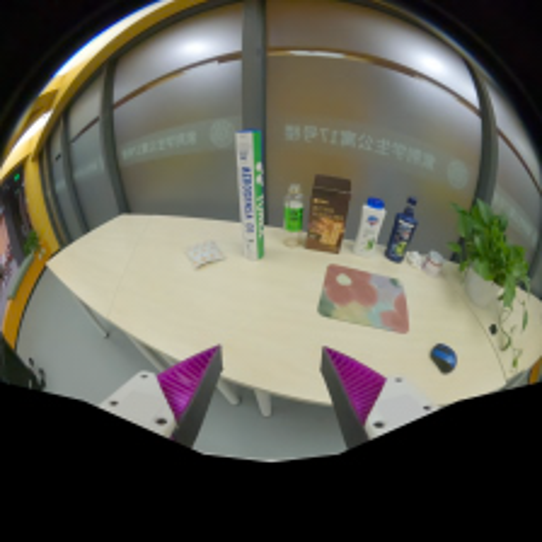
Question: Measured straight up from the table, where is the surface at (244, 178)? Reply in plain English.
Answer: Measured up from the table, the surface at (244, 178) is at 10.4 inches.

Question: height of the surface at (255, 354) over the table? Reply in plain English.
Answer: Relative to the table, the height of the surface at (255, 354) is 0.0 inches.

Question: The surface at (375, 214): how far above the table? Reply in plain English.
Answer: The surface at (375, 214) is 6.4 inches above the table.

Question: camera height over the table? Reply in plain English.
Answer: The lens's height over the table is 16.3 inches.

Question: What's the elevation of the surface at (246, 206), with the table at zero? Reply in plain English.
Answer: Relative to the table, the height of the surface at (246, 206) is 7.3 inches.

